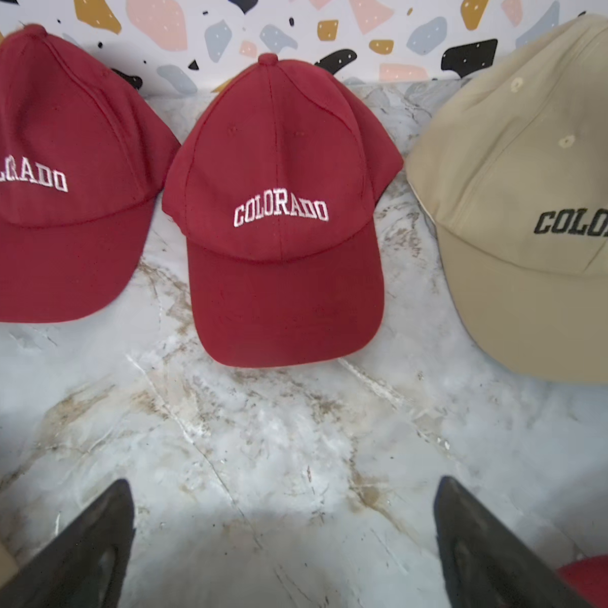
> Are both of these false from the camera's view: 'the red cap located at (67, 148) is right of the gripper' and 'the gripper is left of the red cap located at (67, 148)'?
yes
> When swapping the tan cap located at (543, 159) and the red cap located at (67, 148), which object travels toward the left of the frame: the red cap located at (67, 148) or the tan cap located at (543, 159)?
the tan cap
> If you ran np.flipud on the photo, which side would the tan cap located at (543, 159) appear on, left or right?
right
